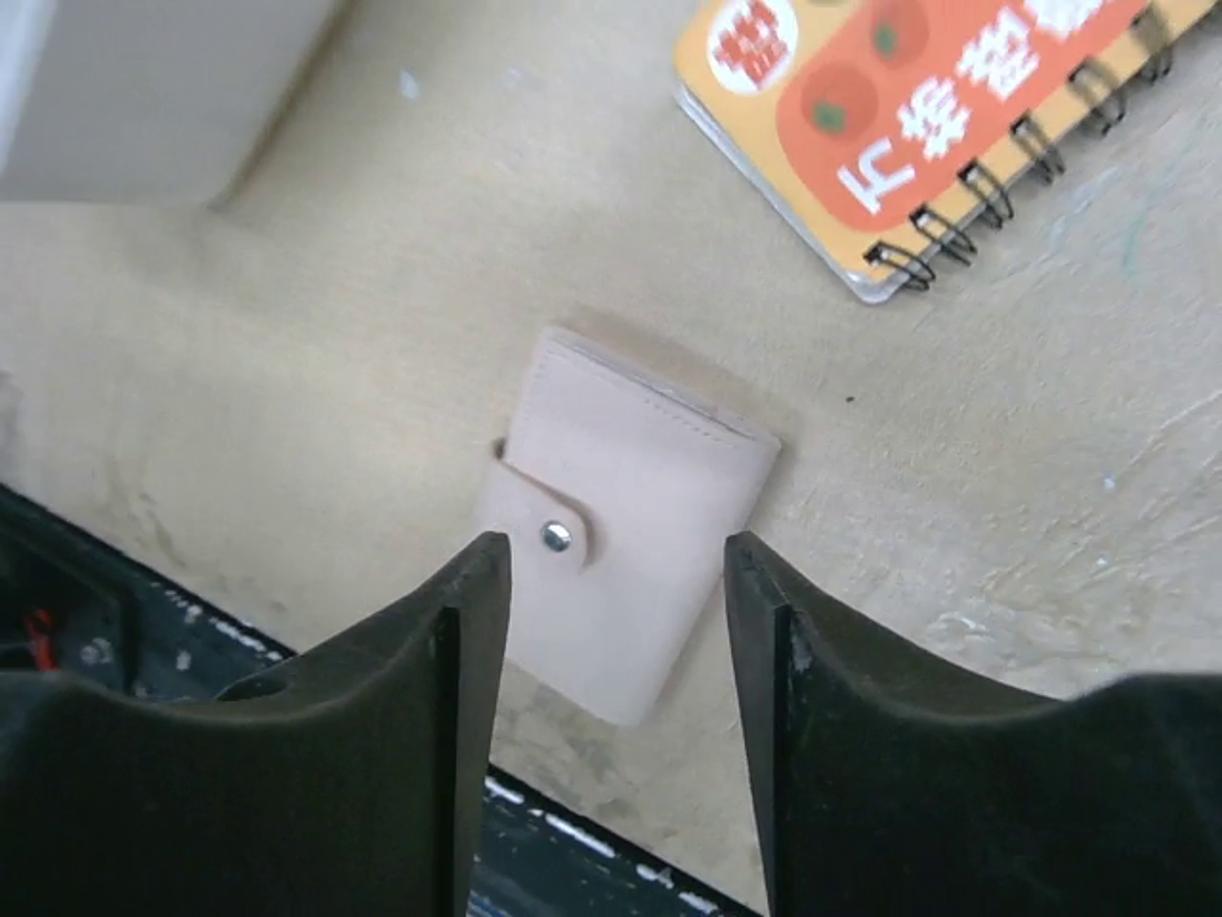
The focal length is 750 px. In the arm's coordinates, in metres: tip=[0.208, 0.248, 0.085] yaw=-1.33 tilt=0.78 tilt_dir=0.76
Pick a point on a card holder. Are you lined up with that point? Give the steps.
Card holder: pixel (621, 478)
Where the gripper would land if lowered straight down: (715, 482)
Gap right in the image: about -0.027 m
Gap up in the image: about -0.001 m
Image right, in the arm's axes = (cos(yaw), sin(yaw)) = (cos(-1.33), sin(-1.33)) = (0.238, -0.971)
Image up, in the arm's axes = (-sin(yaw), cos(yaw)) = (0.971, 0.238)
Move = gap right * image right + gap up * image up = -0.027 * (0.238, -0.971) + (-0.001) * (0.971, 0.238) = (-0.007, 0.026) m
Goal = tip + move = (0.208, 0.248) + (-0.007, 0.026) = (0.201, 0.274) m
Distance to move = sqrt((-0.007)^2 + 0.026^2) = 0.027 m
Lined up (within 0.02 m)? 0.027 >= 0.02, so no
